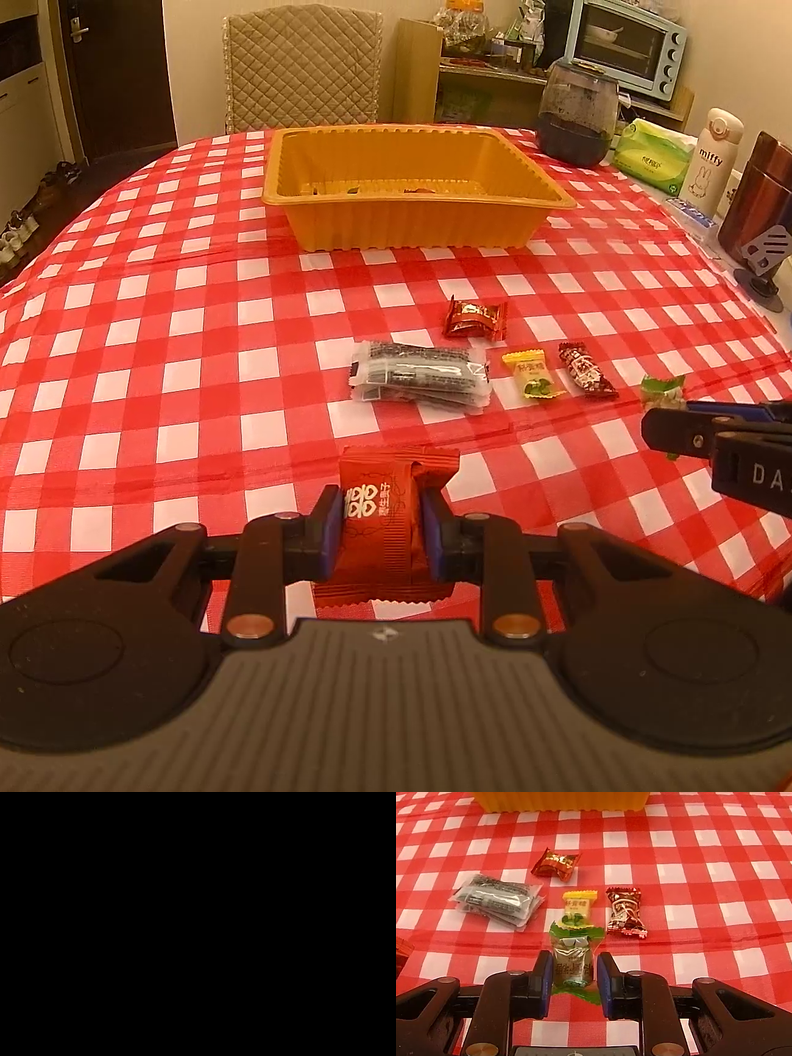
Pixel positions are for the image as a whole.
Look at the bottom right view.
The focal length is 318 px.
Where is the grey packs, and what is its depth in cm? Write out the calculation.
Pixel: (499, 902)
Edge pixels: (493, 918), (500, 880)
Apparent size = √((500 - 493)² + (918 - 880)²) = 39 px
Physical size ≈ 3.7 cm
Depth = focal length × physical size / apparent size = 318 × 3.7 / 39 = 30.2 cm
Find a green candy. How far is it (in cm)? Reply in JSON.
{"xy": [574, 960], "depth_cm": 13.9}
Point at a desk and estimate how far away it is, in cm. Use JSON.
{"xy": [745, 866], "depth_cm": 31.1}
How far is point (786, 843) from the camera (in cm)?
32.9
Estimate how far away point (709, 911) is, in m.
0.277
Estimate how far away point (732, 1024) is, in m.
0.062
